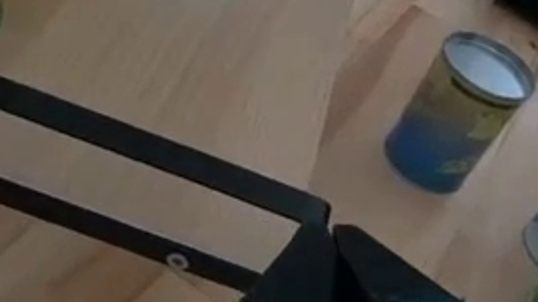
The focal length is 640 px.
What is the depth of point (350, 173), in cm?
46.4
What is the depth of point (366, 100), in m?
0.532
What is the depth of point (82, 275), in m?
0.348
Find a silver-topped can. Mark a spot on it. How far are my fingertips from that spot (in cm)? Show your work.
Where the fingertips would meet: at (339, 259), depth ≈ 11.0 cm
Silver-topped can: at (477, 84), depth ≈ 41.1 cm
Forward = object depth - fingertip depth = 41.1 - 11.0 = 30.1 cm
Right of the fingertips ≈ 11.6 cm
Down from the fingertips ≈ -5.9 cm
Total distance = √(forward² + right² + down²) = √(30.1² + 11.6² + (-5.9)²) = 32.8 cm
